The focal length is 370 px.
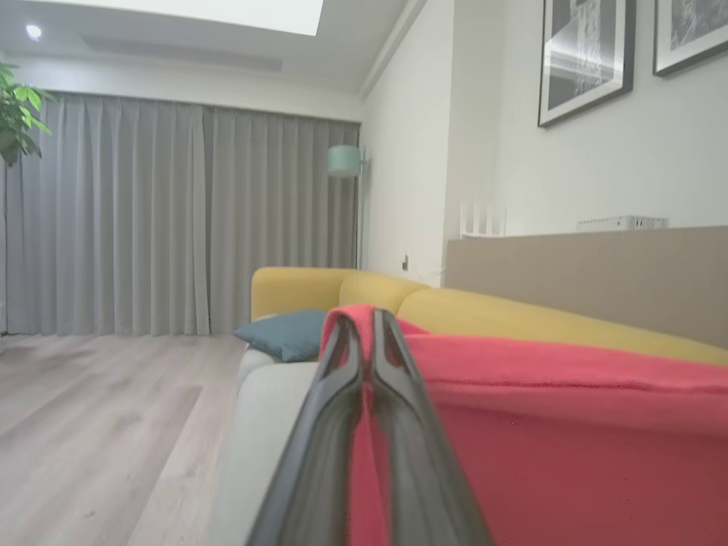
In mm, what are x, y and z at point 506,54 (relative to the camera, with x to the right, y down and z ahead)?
(705, -1082, 1856)

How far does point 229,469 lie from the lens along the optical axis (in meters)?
0.765

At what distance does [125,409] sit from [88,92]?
9.316 ft

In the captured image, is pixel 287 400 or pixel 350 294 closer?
pixel 287 400

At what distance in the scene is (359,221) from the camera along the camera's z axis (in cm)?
364.6

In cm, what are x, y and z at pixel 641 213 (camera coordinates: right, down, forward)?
(85.4, -18.3, 112.6)

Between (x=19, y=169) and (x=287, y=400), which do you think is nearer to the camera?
(x=287, y=400)

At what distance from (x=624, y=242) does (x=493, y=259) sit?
1.813 feet

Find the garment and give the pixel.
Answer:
(599, 425)

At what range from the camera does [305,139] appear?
3626 mm

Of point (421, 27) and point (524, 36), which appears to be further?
point (421, 27)

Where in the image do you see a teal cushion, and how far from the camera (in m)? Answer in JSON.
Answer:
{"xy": [284, 334], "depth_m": 1.597}

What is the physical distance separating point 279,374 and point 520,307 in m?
0.839

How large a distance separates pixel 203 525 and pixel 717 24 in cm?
191.5

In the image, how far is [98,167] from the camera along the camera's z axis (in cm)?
319.0

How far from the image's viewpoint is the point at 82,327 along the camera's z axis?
320.5cm

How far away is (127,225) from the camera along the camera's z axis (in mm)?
3264

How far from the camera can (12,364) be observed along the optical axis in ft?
7.552

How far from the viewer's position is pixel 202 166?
338.9 cm
